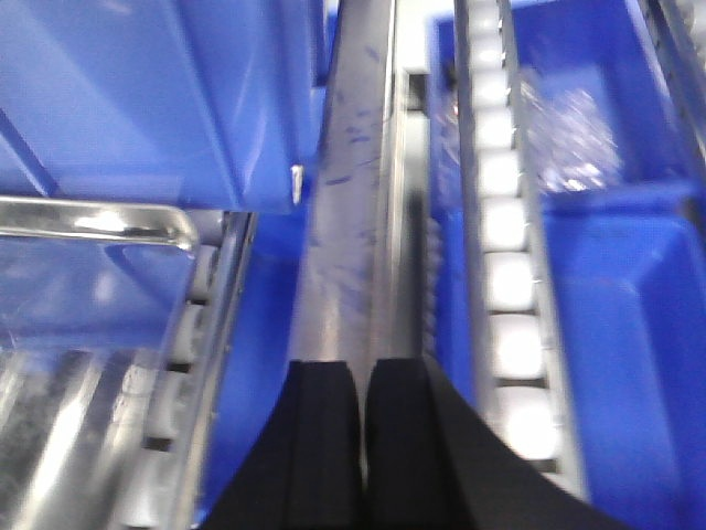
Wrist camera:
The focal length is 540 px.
> Say the depth of the white roller track at [502, 277]. Tell me briefly.
0.27 m.
> Say the depth of the steel divider at [353, 199]. Tell me briefly.
0.27 m.
> Say the depth of the blue bin at [629, 277]. Tell me briefly.
0.86 m.
> Say the depth of the surface at [156, 484]. Tell me briefly.
0.25 m.
